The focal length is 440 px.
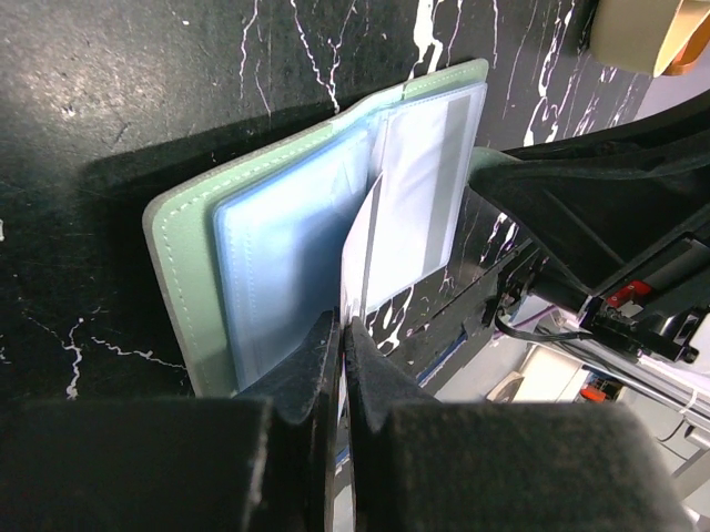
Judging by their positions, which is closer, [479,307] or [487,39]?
[487,39]

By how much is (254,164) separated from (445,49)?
0.314ft

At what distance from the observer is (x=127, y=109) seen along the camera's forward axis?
0.277 feet

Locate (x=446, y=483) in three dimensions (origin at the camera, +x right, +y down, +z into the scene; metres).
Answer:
(0.007, 0.015, 0.030)

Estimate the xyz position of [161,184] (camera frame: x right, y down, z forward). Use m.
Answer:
(-0.042, -0.019, 0.098)

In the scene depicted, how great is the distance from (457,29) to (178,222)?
0.13m

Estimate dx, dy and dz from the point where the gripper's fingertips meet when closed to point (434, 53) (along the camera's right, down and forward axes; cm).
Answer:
(3.3, -9.6, 0.5)

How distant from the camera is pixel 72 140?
0.262 ft

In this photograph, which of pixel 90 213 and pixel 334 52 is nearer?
pixel 90 213

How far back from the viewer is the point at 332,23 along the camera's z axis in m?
0.11

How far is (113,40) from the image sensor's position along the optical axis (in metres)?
0.08

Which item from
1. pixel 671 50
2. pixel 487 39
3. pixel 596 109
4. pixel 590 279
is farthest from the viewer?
pixel 596 109

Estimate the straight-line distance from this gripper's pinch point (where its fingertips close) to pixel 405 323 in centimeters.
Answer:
11.6

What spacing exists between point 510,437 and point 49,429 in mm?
35

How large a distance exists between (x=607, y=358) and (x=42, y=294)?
2.626ft

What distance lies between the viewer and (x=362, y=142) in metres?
0.14

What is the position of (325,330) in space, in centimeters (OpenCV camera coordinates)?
(-0.6, 1.8, 12.6)

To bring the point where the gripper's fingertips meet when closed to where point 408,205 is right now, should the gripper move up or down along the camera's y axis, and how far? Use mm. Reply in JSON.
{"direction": "up", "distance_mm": 45}

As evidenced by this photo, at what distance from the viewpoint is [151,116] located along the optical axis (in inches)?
3.50

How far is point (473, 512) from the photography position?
0.096 ft

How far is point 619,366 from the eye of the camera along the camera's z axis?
0.70 meters

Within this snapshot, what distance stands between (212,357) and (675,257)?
0.573 ft

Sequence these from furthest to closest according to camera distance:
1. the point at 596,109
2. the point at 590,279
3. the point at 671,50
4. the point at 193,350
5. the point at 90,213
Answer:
1. the point at 596,109
2. the point at 671,50
3. the point at 590,279
4. the point at 193,350
5. the point at 90,213

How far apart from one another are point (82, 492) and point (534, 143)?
311mm

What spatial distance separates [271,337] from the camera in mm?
140

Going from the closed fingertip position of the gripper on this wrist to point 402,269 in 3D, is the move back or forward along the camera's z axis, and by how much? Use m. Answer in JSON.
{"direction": "forward", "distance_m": 0.049}

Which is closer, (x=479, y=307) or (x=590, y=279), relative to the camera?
(x=590, y=279)
